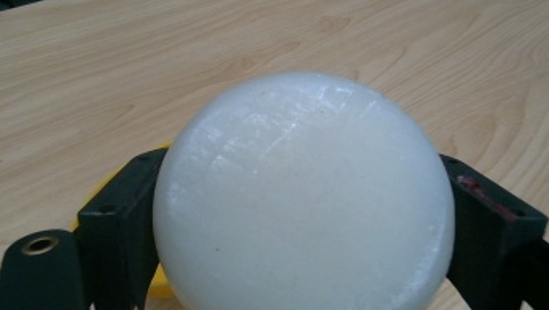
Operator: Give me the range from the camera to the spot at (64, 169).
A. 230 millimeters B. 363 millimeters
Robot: A. 230 millimeters
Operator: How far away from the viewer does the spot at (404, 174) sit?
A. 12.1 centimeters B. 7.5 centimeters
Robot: B. 7.5 centimeters
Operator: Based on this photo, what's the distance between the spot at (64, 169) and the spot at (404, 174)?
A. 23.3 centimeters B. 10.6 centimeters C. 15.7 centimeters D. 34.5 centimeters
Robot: A. 23.3 centimeters
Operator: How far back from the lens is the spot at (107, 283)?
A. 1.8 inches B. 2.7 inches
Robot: B. 2.7 inches
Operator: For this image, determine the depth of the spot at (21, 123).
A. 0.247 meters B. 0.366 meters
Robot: A. 0.247 meters
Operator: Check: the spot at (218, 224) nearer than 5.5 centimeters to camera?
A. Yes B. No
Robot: B. No
